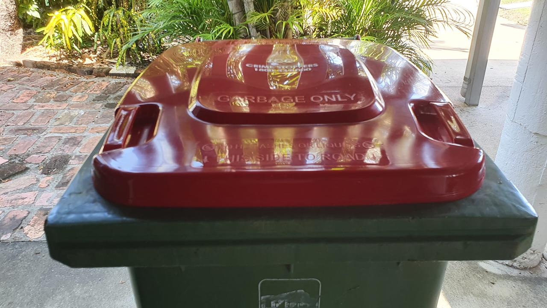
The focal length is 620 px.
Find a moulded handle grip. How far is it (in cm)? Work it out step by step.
Pixel: (453, 124)
Endpoints: (437, 102), (469, 146)
Span in the image = √((469 − 437)² + (146 − 102)²) = 54 px
Physical span ≈ 7.6 cm
Distance = focal length × physical span ÷ span in the image = 620 × 7.6 ÷ 54 = 87.3 cm
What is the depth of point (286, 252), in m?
0.796
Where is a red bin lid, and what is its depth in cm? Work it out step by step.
Pixel: (284, 130)
Endpoints: (112, 130), (468, 132)
Span in the image = √((468 − 112)² + (132 − 130)²) = 356 px
Physical span ≈ 48.3 cm
Distance = focal length × physical span ÷ span in the image = 620 × 48.3 ÷ 356 = 84.1 cm
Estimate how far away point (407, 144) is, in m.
0.817
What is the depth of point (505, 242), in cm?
79.1
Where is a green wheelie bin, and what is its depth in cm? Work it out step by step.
Pixel: (286, 181)
Endpoints: (75, 181), (519, 193)
Span in the image = √((519 − 75)² + (193 − 181)²) = 444 px
Physical span ≈ 57.6 cm
Distance = focal length × physical span ÷ span in the image = 620 × 57.6 ÷ 444 = 80.4 cm
